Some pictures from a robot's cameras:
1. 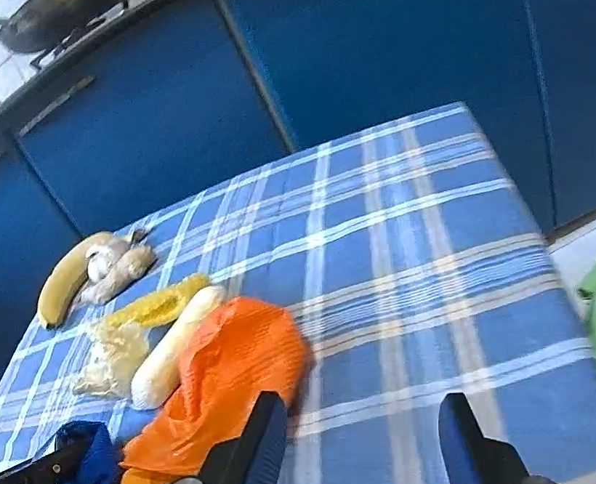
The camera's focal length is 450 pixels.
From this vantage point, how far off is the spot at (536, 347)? 18.6cm
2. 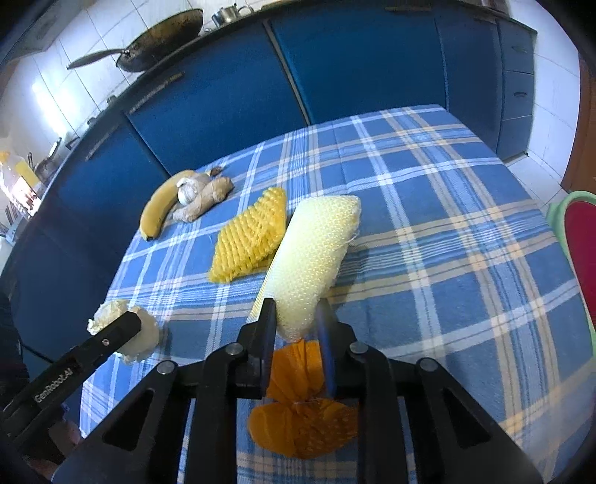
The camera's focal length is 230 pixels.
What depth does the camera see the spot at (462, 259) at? 12.7cm
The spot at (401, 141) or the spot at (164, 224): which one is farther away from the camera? the spot at (164, 224)
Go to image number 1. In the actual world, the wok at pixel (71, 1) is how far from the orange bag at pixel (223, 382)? 77.3cm
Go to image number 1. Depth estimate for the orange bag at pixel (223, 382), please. 22.2cm
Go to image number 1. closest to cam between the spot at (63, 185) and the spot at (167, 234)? the spot at (167, 234)
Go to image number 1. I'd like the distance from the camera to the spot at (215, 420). 20.2cm
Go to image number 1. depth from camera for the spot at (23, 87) 56.5cm
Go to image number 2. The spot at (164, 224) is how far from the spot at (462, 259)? 37.2cm
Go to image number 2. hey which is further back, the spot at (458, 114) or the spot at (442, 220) the spot at (458, 114)
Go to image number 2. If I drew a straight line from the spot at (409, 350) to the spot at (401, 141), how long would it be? 22.4cm
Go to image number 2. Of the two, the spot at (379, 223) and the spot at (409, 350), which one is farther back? the spot at (379, 223)
